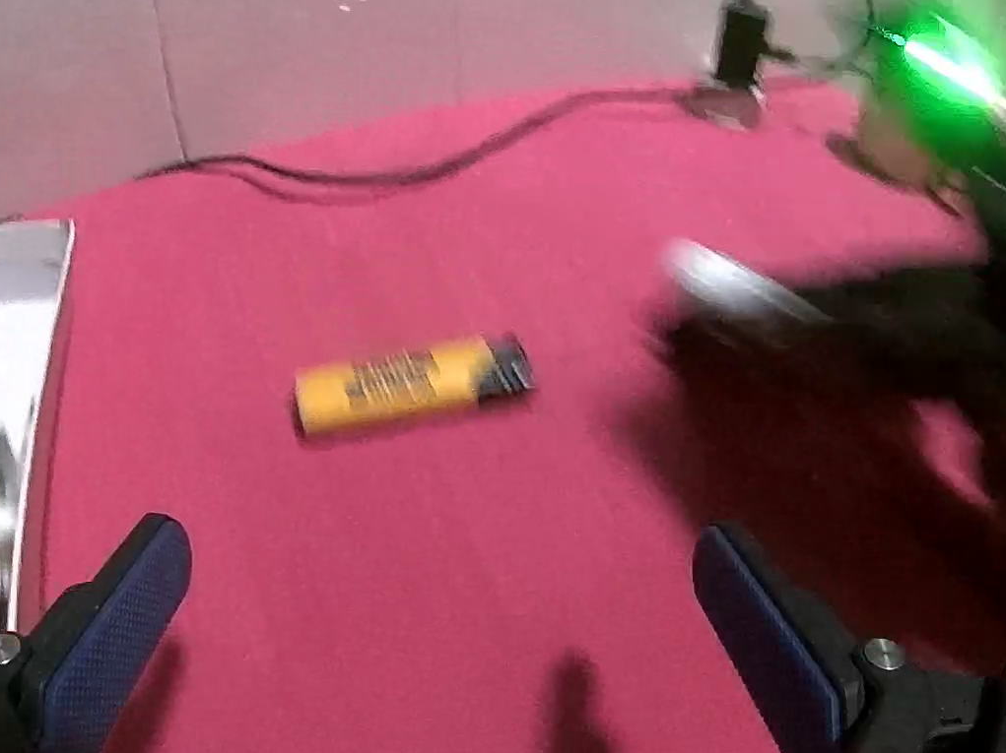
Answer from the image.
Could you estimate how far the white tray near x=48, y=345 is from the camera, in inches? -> 7.1 in.
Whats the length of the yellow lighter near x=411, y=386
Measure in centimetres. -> 8.1 cm.
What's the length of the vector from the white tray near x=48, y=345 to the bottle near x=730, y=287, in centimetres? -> 24.0 cm.
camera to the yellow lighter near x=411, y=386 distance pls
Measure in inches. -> 7.9 in.
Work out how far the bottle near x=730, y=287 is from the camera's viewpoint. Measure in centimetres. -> 19.6 cm.
